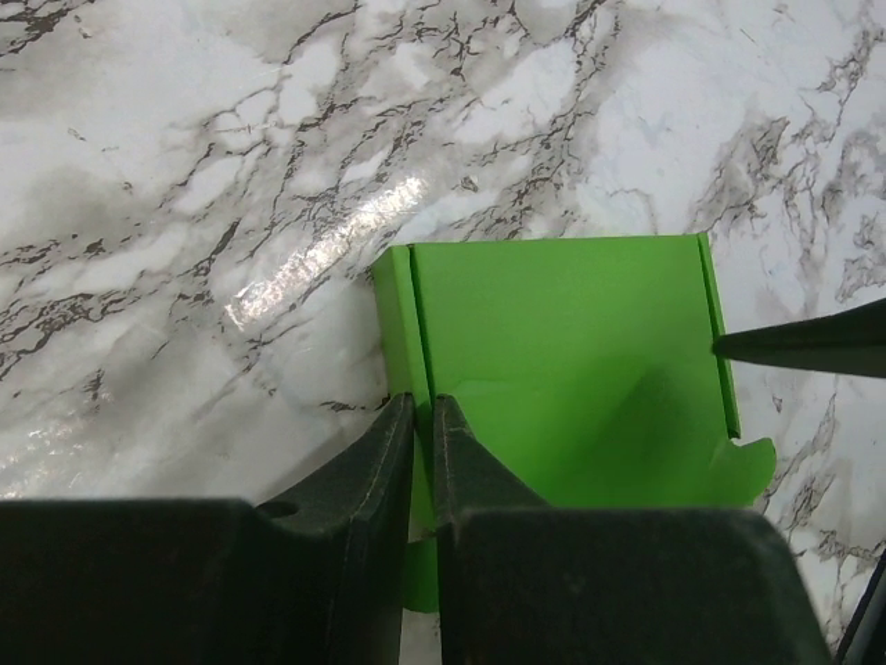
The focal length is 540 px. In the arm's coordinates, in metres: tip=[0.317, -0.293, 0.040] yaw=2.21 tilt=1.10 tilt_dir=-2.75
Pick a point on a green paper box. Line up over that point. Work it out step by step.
Green paper box: pixel (568, 345)
Going straight down, the gripper lands at: (423, 407)
Offset right in the picture ≈ 0.049 m
Offset up in the picture ≈ 0.020 m
Picture right, in the arm's axes = (cos(yaw), sin(yaw)) = (cos(2.21), sin(2.21)) = (-0.597, 0.803)
Picture up, in the arm's axes = (-sin(yaw), cos(yaw)) = (-0.803, -0.597)
Move = offset right × picture right + offset up × picture up = 0.049 × (-0.597, 0.803) + 0.020 × (-0.803, -0.597) = (-0.045, 0.027) m
Goal = tip + move = (0.317, -0.293) + (-0.045, 0.027) = (0.272, -0.266) m
Length of the move = √((-0.045)² + 0.027²) = 0.052 m
Lined up before moving (within 0.02 m)? 0.052 ≥ 0.02, so no
